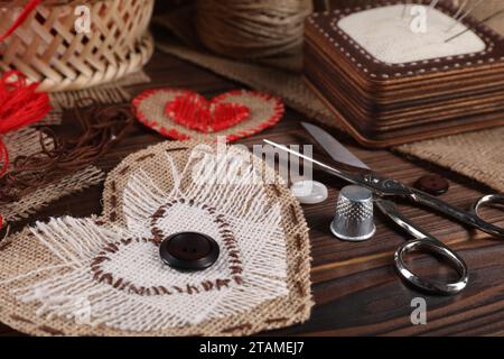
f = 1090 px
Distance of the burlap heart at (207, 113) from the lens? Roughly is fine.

~55 centimeters

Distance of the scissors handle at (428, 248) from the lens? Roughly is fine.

~45 centimeters

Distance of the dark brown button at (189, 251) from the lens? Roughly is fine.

~44 centimeters

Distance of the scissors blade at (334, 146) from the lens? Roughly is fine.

~51 centimeters

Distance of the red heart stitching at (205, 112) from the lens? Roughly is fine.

~55 centimeters

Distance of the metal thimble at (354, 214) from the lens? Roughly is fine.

~46 centimeters

